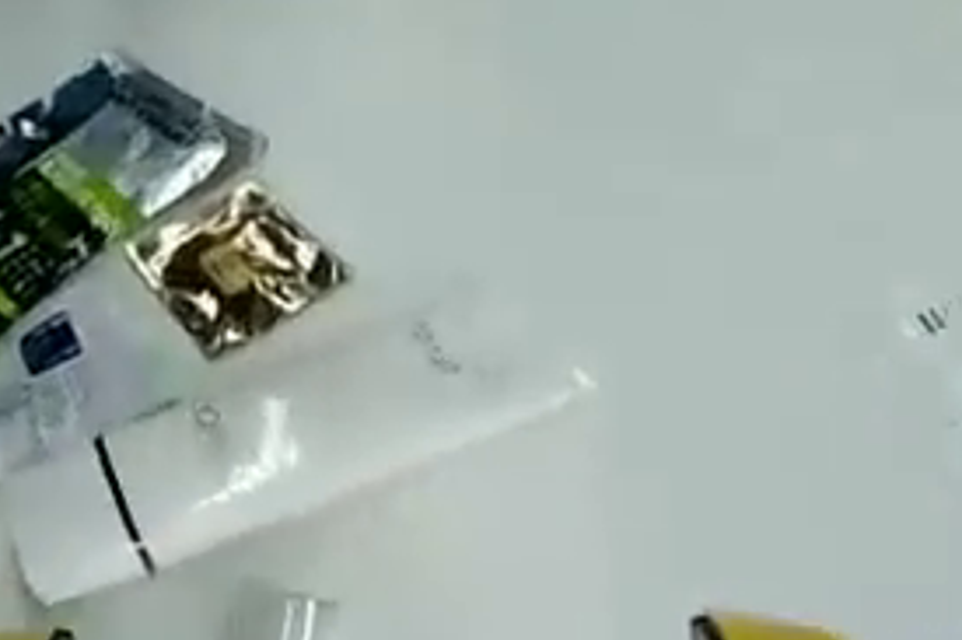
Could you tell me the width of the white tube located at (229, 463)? Around 2 inches across.
